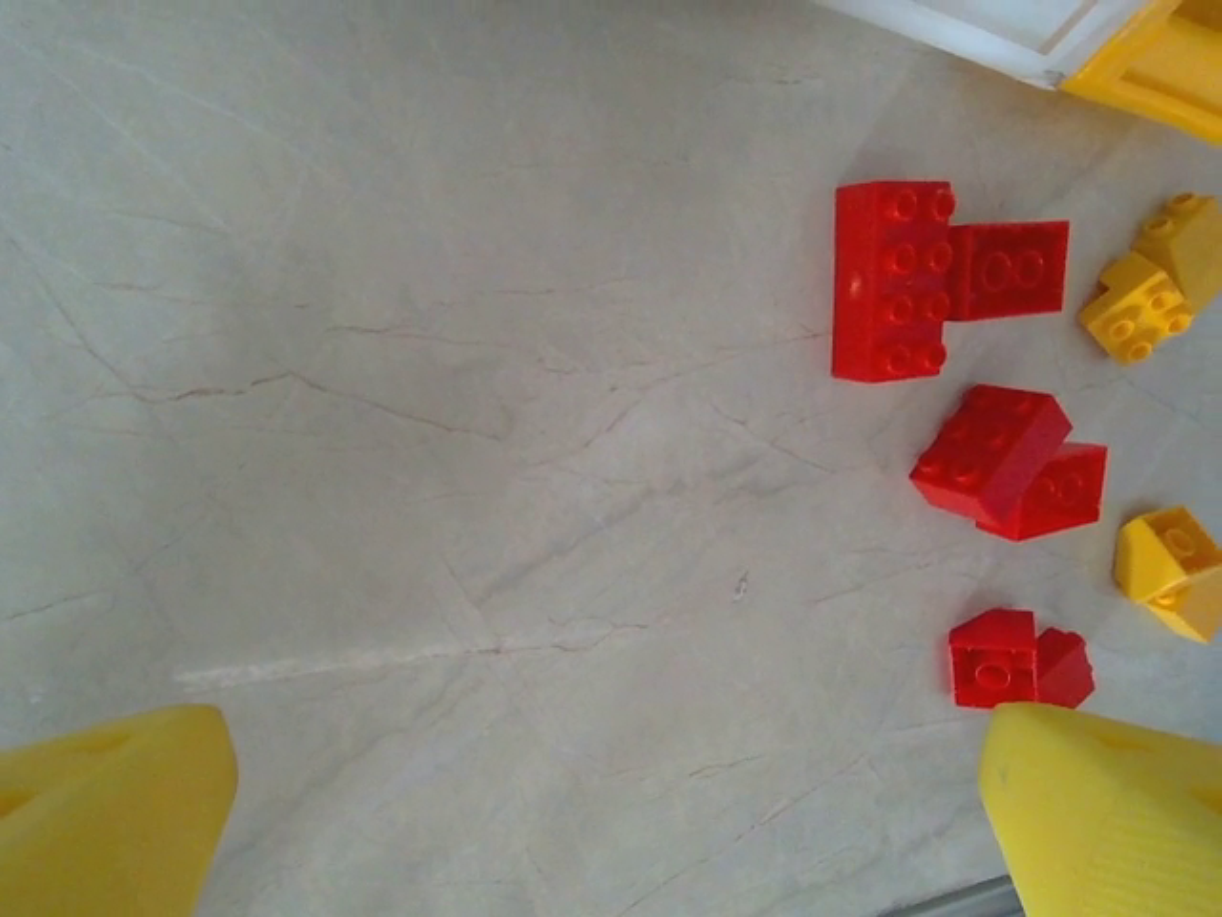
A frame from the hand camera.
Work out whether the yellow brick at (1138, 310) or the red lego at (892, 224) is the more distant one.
yellow brick

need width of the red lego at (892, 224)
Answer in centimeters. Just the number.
3.5

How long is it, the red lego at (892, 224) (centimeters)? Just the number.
6.1

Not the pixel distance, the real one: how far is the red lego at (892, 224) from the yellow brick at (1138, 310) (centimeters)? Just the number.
13.4

